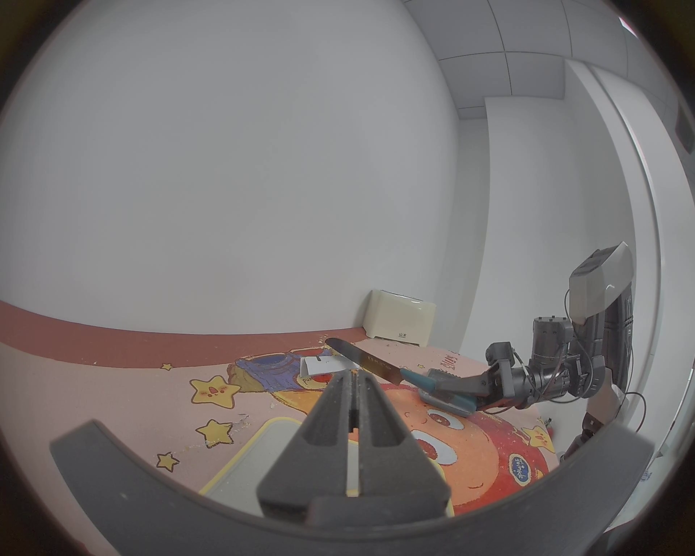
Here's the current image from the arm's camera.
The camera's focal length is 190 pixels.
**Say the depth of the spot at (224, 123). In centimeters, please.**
24.3cm

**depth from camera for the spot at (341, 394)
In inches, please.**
2.6in

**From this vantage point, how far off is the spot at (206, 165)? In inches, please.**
9.7in

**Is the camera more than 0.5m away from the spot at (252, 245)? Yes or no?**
no

